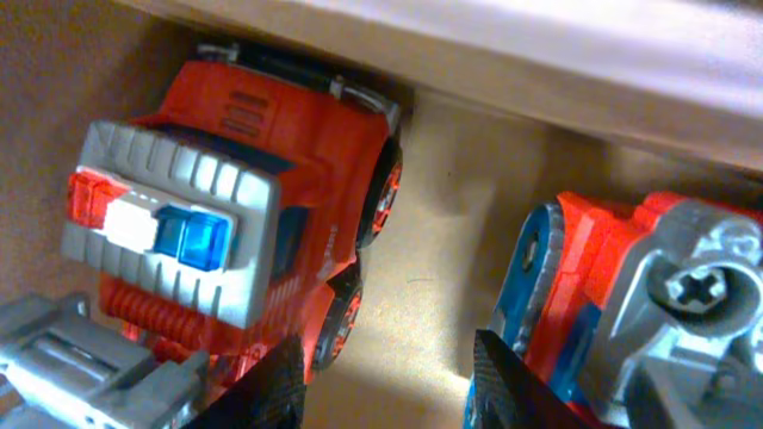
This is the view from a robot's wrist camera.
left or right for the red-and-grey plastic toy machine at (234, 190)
left
